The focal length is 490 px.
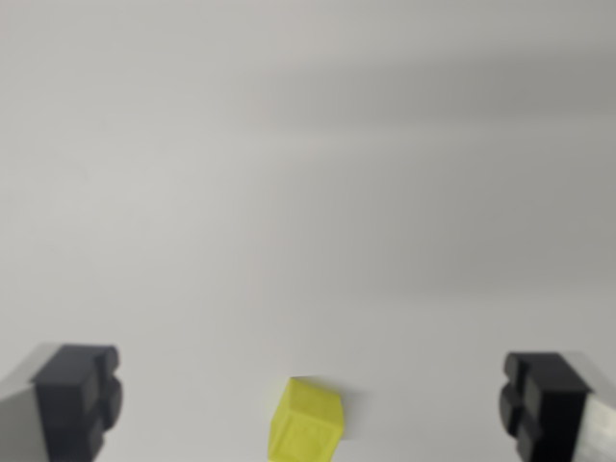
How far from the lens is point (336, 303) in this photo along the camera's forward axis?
1.526 feet

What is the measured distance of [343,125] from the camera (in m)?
0.43

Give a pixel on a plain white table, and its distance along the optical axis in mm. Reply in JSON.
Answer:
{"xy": [308, 174], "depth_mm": 437}

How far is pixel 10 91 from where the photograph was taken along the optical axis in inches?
16.33

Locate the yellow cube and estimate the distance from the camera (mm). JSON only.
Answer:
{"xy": [306, 423], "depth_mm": 434}

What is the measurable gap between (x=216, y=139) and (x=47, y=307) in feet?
0.74

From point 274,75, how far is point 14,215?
263 mm

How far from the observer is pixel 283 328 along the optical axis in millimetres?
470

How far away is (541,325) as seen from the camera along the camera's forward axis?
0.47m

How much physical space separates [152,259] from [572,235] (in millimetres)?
389

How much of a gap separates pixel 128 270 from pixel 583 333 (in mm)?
440

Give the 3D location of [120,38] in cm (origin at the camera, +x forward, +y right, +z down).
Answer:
(40.7, -16.2, -16.2)

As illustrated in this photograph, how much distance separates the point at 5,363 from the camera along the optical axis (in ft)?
1.55

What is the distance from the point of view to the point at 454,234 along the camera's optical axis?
452 millimetres

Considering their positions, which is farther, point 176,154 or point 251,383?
point 251,383

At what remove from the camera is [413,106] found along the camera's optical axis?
42.6cm

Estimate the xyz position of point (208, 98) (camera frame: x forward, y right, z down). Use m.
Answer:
(0.420, -0.092, -0.115)
